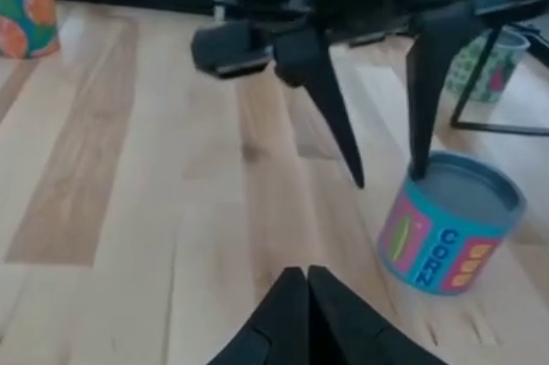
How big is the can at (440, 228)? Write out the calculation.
True size ≈ 7.9 cm
Edge pixels: (403, 281), (487, 164)
Apparent size = √((487 − 403)² + (281 − 164)²) = 144 px
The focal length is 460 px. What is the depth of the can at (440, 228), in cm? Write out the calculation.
Depth = focal length × true size ÷ apparent size = 460 × 7.9 ÷ 144 = 25.2 cm
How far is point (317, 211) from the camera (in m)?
0.304
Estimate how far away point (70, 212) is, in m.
0.272
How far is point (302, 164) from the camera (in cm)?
34.3
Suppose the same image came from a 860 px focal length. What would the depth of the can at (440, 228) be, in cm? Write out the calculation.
Depth = focal length × true size ÷ apparent size = 860 × 7.9 ÷ 144 = 47.2 cm
